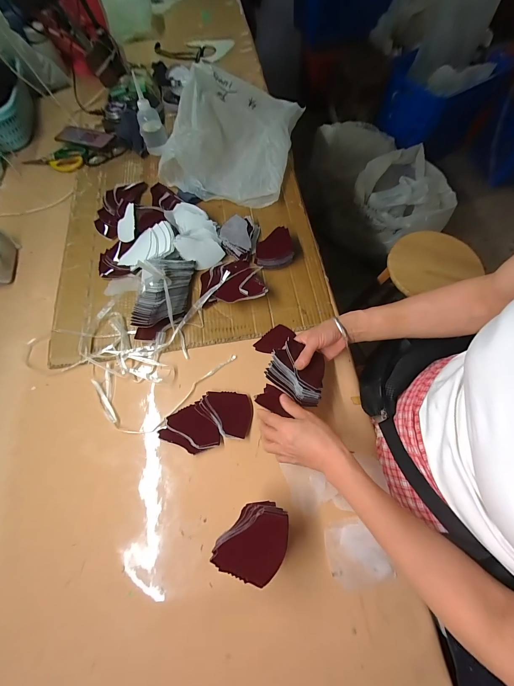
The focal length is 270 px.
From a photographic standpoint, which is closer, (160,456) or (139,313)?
(160,456)

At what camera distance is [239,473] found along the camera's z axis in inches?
17.95

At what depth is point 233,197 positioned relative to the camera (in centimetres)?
70.6

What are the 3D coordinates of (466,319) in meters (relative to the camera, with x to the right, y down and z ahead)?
(0.303, -0.034, 0.387)

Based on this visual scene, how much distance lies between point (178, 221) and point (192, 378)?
1.206 feet

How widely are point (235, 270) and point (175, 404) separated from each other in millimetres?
313

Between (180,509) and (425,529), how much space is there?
35.3cm

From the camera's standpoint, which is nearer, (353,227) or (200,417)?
(200,417)

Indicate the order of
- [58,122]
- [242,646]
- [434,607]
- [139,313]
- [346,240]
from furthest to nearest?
[346,240]
[58,122]
[139,313]
[242,646]
[434,607]

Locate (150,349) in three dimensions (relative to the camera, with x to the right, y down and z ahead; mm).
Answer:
(-217, 13, 543)

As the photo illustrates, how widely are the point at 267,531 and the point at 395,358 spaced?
1.087 ft

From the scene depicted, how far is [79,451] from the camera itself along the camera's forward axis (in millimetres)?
487

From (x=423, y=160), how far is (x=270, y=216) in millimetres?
1404

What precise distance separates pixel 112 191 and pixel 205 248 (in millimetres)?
365

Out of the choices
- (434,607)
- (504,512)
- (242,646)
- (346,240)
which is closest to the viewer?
(504,512)

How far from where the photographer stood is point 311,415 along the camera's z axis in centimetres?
38.9

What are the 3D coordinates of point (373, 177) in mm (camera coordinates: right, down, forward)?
(633, -897, 1448)

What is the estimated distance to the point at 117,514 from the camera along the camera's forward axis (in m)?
0.449

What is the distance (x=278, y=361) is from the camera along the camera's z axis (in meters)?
0.474

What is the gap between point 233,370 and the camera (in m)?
0.528

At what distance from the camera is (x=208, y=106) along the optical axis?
744 mm

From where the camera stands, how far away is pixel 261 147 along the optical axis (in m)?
0.731

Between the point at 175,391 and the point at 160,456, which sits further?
the point at 175,391
